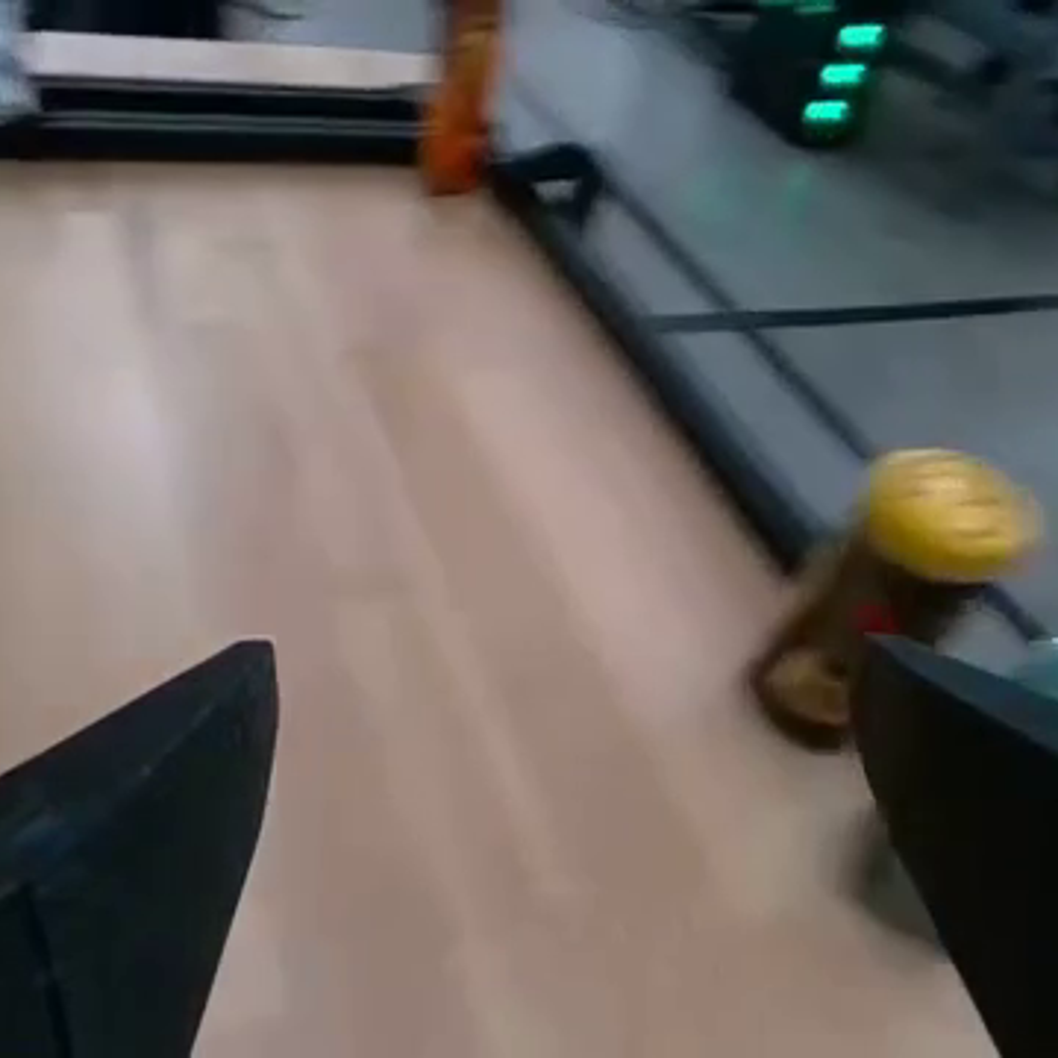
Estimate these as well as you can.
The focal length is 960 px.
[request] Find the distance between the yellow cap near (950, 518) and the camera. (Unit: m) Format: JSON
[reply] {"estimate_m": 0.286}
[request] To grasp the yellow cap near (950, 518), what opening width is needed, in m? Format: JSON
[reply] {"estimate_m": 0.051}
